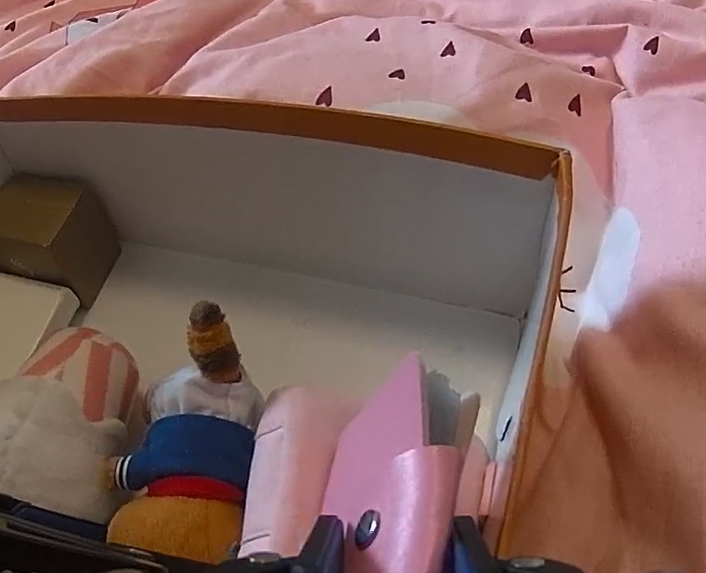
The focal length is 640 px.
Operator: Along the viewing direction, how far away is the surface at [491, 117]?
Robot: About 355 mm
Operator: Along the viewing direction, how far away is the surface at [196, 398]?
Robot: About 243 mm
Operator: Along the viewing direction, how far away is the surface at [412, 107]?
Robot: About 360 mm
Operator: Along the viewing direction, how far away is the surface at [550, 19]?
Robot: About 440 mm
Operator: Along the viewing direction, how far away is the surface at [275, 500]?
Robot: About 203 mm
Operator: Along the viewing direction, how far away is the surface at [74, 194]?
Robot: About 316 mm
